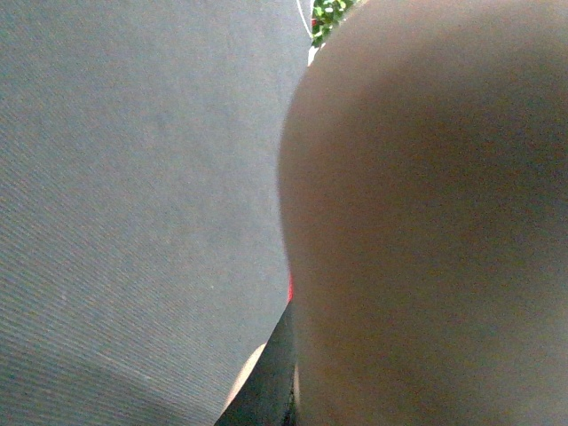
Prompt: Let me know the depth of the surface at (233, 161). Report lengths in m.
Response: 0.340 m

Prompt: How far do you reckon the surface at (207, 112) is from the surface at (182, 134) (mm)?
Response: 58 mm

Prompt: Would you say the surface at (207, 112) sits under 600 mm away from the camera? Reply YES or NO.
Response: YES

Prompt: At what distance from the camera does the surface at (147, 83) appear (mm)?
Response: 251 mm

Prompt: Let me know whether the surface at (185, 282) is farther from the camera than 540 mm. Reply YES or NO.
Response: NO

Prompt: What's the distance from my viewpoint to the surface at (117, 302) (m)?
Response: 0.182 m

